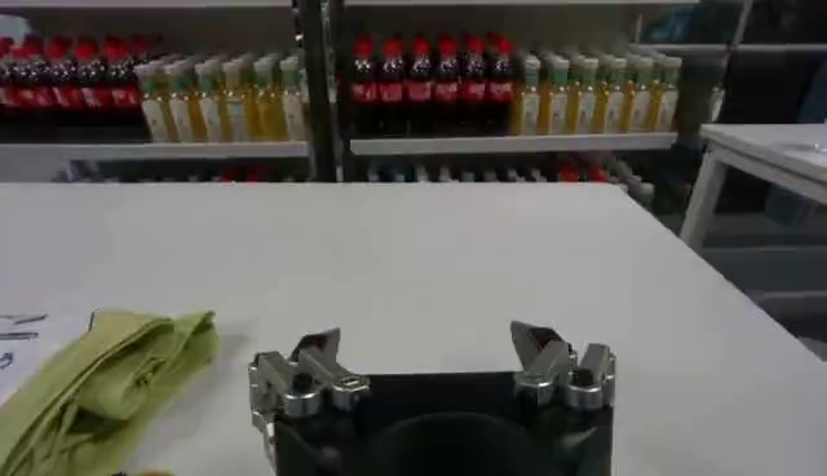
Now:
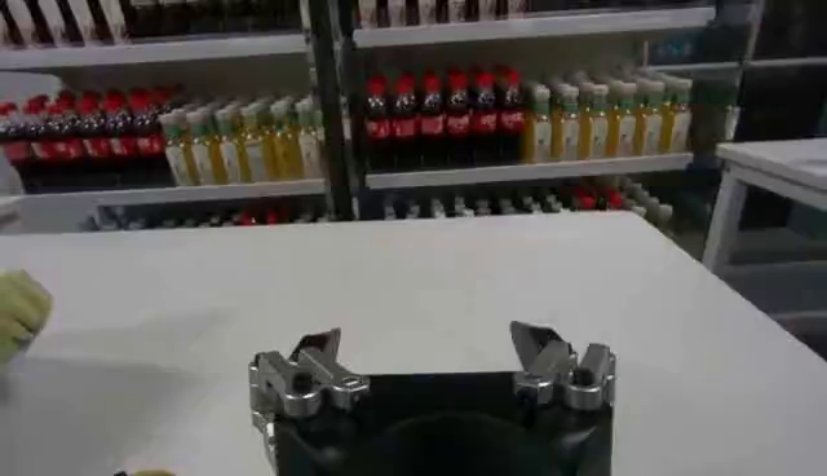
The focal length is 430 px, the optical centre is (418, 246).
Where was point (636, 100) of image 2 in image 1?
[625, 76]
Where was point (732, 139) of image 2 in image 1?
[715, 120]
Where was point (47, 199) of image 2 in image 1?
[15, 150]
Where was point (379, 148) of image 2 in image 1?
[365, 112]
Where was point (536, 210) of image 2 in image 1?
[521, 183]
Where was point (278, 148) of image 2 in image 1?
[260, 107]
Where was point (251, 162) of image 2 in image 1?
[232, 120]
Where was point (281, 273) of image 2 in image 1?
[259, 232]
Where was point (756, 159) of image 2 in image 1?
[739, 142]
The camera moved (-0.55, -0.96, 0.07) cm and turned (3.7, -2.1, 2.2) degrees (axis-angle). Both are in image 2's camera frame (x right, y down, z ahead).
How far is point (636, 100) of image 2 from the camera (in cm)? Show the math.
Match in image 1: (625, 76)
Lens distortion: small
Corrected for the turn = (625, 76) rotated by (-3.7, 2.1, -2.2) degrees = (633, 97)
Shift in x = 633 − 636 = -3 px, too small to triangulate
Depth by eye ≈ 111.3 cm
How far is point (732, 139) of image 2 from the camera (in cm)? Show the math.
Match in image 1: (715, 120)
Lens distortion: small
Corrected for the turn = (715, 120) rotated by (-3.7, 2.1, -2.2) degrees = (729, 135)
Shift in y = 135 − 139 = -4 px, too small to triangulate
Depth by eye ≈ 104.4 cm
